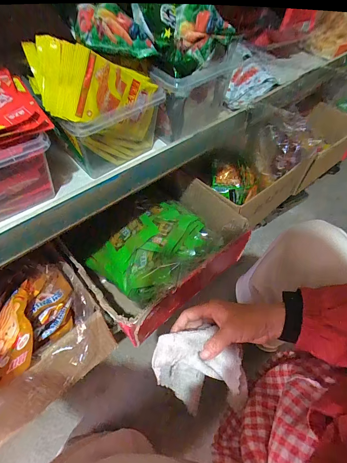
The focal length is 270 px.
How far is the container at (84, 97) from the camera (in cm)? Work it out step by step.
Opposite edges: (40, 34), (120, 165)
Actual span ≈ 21.8 cm
Span in pixels = sqrt((120 - 40)^2 + (165 - 34)^2) = 153 px
Depth = focal length * actual span / span in pixels = 270 * 21.8 / 153 = 38.5 cm
